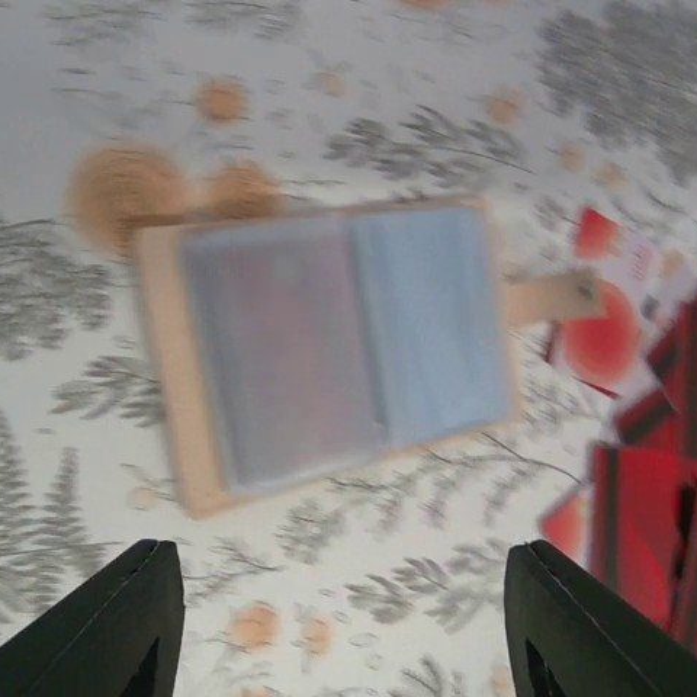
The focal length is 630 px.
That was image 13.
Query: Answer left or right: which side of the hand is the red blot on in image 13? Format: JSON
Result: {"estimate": "right"}
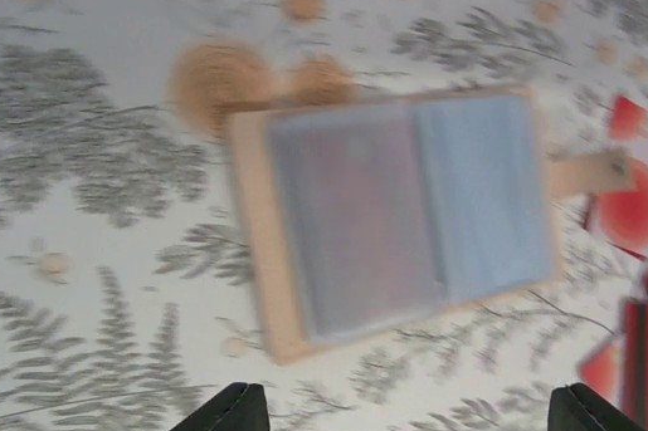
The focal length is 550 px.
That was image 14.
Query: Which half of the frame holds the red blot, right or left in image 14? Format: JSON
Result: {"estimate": "right"}
